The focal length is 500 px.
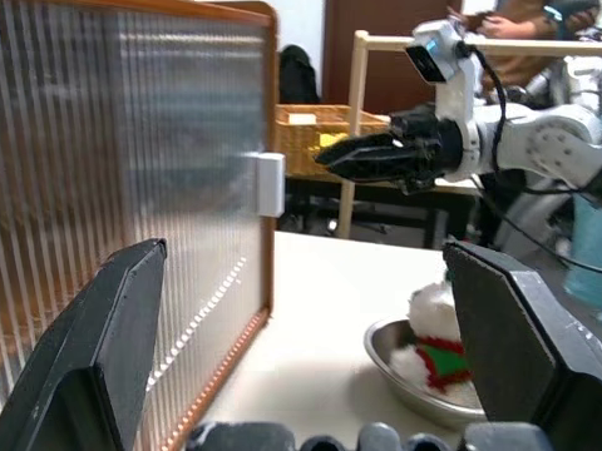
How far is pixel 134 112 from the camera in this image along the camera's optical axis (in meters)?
0.259

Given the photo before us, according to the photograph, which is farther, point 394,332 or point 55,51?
point 394,332

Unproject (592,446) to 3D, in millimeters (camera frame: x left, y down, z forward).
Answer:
(-39, 30, 67)

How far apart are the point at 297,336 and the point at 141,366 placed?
44.9cm

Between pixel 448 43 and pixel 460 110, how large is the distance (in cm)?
5.8

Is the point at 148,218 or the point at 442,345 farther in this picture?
the point at 442,345

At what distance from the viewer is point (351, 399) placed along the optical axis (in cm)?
43.3

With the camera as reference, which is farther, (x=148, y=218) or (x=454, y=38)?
(x=454, y=38)

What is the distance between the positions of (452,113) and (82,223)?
1.064ft

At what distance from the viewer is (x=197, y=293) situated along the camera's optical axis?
0.353 m

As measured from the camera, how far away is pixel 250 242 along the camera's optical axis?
1.483ft

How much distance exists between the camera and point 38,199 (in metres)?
0.202

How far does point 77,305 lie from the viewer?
0.252ft

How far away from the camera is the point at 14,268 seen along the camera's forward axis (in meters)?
0.194

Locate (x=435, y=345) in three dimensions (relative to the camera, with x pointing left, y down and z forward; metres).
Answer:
(-0.115, 0.102, 0.428)

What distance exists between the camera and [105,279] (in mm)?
83

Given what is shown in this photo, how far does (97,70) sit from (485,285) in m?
0.205

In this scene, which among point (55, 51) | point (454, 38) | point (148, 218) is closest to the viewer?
point (55, 51)

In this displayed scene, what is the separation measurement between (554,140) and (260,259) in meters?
0.280

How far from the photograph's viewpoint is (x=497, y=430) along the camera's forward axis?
0.203 ft

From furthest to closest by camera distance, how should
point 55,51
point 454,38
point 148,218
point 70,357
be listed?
point 454,38 → point 148,218 → point 55,51 → point 70,357

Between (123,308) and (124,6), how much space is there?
21.4 cm

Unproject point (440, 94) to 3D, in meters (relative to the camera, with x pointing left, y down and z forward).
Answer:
(-0.121, -0.114, 0.437)
